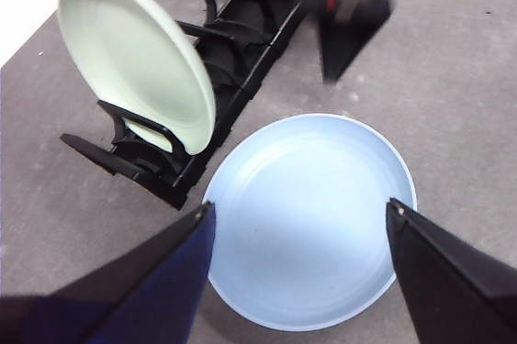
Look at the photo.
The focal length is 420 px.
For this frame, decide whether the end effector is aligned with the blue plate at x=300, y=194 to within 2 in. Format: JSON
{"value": false}
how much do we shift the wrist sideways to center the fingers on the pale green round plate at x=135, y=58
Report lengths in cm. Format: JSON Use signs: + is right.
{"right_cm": -17.2}
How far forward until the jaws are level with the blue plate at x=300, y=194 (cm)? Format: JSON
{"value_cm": 24.1}
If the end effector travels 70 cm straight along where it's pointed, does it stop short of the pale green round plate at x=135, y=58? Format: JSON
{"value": false}
